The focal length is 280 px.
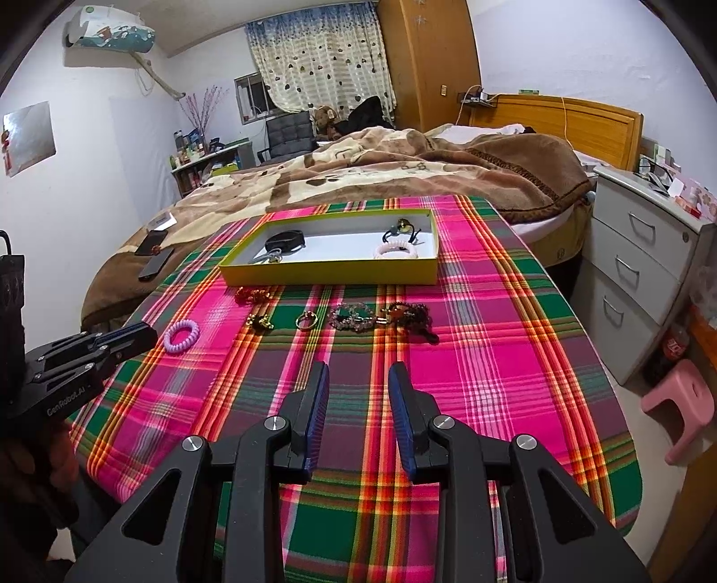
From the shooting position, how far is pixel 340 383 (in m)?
0.21

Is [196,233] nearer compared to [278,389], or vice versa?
[278,389]

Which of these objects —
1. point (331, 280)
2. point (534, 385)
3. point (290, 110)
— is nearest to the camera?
point (534, 385)

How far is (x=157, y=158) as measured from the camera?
172.9 cm

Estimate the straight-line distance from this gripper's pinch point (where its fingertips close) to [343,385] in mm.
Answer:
87

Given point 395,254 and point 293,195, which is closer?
point 395,254

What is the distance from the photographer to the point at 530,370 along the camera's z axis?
0.619 ft

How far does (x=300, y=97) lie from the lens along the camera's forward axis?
2111mm

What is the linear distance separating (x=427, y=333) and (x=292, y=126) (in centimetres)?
269.3

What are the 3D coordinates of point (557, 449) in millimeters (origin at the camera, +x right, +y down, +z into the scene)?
(137, 102, 131)

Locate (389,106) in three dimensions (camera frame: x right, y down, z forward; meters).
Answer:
(0.322, -1.896, 2.206)

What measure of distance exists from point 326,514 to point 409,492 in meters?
0.05

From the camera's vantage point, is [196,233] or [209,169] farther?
[209,169]

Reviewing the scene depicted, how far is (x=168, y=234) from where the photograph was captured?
0.81 m

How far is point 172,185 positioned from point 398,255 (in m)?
2.64

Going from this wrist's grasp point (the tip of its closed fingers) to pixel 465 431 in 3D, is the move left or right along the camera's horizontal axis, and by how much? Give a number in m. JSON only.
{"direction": "right", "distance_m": 0.031}

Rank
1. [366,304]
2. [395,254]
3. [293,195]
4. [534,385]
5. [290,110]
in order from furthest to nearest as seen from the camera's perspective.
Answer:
1. [290,110]
2. [293,195]
3. [395,254]
4. [366,304]
5. [534,385]

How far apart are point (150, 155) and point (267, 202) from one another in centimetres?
190.2

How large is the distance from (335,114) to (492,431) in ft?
9.05

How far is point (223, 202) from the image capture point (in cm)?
97.0

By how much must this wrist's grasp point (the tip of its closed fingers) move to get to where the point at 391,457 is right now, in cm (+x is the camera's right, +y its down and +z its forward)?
(2.2, 6.5, 2.8)

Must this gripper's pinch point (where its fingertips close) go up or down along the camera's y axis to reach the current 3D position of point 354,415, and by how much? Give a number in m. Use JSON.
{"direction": "down", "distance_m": 0.046}

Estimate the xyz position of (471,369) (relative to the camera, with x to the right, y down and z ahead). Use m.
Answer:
(0.092, 0.055, 0.203)

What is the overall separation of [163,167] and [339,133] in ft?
5.45

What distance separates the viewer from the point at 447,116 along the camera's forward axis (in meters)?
1.69

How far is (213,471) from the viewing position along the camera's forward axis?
0.06m

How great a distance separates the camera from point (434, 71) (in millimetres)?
1470
